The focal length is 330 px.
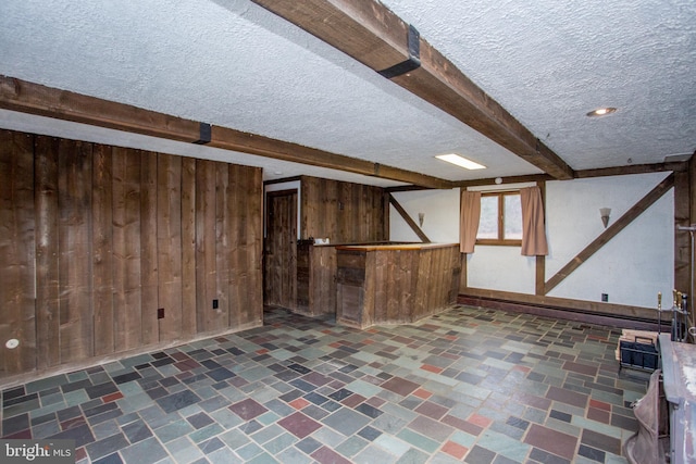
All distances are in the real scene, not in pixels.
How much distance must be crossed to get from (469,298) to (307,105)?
208 inches

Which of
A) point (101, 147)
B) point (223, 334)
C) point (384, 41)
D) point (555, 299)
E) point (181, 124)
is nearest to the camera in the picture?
point (384, 41)

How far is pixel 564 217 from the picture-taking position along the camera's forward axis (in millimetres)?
5496

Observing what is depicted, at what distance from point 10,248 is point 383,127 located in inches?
144

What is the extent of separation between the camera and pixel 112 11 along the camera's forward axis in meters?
1.39

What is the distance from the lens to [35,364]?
319cm

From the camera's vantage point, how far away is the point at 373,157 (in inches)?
174

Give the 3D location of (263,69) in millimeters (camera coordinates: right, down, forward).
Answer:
(-488, -945, 1921)

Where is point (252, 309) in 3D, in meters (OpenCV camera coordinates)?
(-1.42, 1.15, 4.93)

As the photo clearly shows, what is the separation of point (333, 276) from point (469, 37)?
470cm

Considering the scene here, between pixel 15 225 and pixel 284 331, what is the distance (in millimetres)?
3091

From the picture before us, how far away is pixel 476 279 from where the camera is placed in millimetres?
6438

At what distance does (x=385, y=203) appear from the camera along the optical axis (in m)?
7.79

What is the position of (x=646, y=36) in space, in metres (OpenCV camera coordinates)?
(1.40, -0.92, 1.55)

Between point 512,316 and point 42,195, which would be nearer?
point 42,195

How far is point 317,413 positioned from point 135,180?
3207 millimetres

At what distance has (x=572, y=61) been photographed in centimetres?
180

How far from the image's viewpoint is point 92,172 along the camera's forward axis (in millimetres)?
3512

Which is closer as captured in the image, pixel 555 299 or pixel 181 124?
pixel 181 124

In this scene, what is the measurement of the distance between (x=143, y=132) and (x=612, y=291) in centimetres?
645

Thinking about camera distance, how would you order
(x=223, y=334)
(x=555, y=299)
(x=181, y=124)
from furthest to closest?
1. (x=555, y=299)
2. (x=223, y=334)
3. (x=181, y=124)

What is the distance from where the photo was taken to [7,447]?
2.20 meters

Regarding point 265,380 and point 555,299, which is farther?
point 555,299
